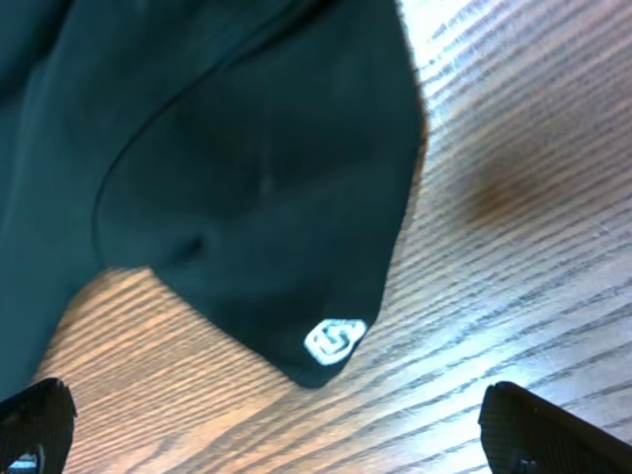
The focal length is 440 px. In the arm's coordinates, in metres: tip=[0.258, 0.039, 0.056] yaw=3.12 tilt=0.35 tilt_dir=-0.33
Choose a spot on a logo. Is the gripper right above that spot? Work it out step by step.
Logo: at (336, 334)
Going straight down, the gripper lands at: (339, 284)
Error right in the image ≈ -0.001 m
Error up in the image ≈ -0.020 m
Image right, in the arm's axes = (cos(yaw), sin(yaw)) = (cos(3.12), sin(3.12)) = (-1.000, 0.022)
Image up, in the arm's axes = (-sin(yaw), cos(yaw)) = (-0.022, -1.000)
Move = error right * image right + error up * image up = -0.001 * (-1.000, 0.022) + (-0.020) * (-0.022, -1.000) = (0.001, 0.020) m
Goal = tip + move = (0.258, 0.039) + (0.001, 0.020) = (0.259, 0.059) m
Length of the move = sqrt(0.001^2 + 0.020^2) = 0.02002 m
Lined up (within 0.02 m)? 0.02002 >= 0.02, so no
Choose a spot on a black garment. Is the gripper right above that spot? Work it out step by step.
Black garment: at (178, 136)
Going straight down, the gripper lands at: (339, 284)
Error right in the image ≈ -0.062 m
Error up in the image ≈ 0.049 m
Image right, in the arm's axes = (cos(yaw), sin(yaw)) = (cos(3.12), sin(3.12)) = (-1.000, 0.022)
Image up, in the arm's axes = (-sin(yaw), cos(yaw)) = (-0.022, -1.000)
Move = error right * image right + error up * image up = -0.062 * (-1.000, 0.022) + 0.049 * (-0.022, -1.000) = (0.061, -0.050) m
Goal = tip + move = (0.258, 0.039) + (0.061, -0.050) = (0.319, -0.011) m
Length of the move = sqrt(0.061^2 + (-0.050)^2) = 0.079 m
Lined up (within 0.02 m)? 0.079 >= 0.02, so no
